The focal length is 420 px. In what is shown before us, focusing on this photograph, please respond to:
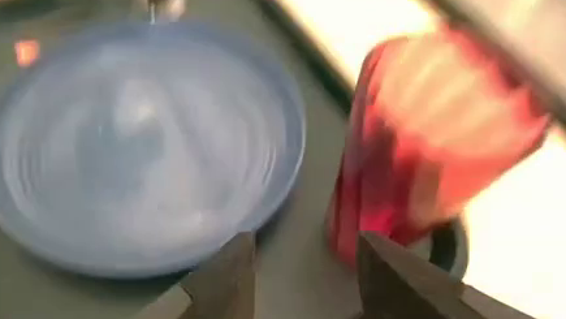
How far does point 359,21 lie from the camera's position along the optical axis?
45.8cm

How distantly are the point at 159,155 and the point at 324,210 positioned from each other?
0.441 feet

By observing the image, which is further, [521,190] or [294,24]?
[294,24]

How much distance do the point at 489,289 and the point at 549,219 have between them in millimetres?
83

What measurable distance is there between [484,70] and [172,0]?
34.0 centimetres

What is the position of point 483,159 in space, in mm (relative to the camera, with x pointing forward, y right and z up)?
(182, 85, 0)

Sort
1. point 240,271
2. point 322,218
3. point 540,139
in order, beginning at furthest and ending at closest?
point 322,218 > point 540,139 > point 240,271

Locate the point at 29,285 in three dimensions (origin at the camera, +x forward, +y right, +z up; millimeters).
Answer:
(265, -168, -83)

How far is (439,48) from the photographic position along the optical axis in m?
0.223

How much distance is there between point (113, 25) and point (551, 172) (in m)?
0.399

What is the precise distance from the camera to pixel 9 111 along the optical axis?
1.035ft

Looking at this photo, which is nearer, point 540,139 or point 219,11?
point 540,139

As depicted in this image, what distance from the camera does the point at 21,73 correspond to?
13.02 inches

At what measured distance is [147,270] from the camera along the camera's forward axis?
260mm

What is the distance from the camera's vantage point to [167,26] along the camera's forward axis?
1.256 ft

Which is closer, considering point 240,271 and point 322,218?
point 240,271

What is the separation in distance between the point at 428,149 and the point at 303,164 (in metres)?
0.167

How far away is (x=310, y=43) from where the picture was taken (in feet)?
1.364

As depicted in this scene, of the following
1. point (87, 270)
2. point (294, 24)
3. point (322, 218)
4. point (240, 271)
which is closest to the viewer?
point (240, 271)

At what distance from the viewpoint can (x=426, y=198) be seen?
0.204 m

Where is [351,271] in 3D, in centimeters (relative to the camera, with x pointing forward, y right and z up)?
(29.6, 4.8, -7.9)

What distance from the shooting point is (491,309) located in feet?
0.214

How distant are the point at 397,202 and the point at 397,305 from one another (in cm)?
14.3
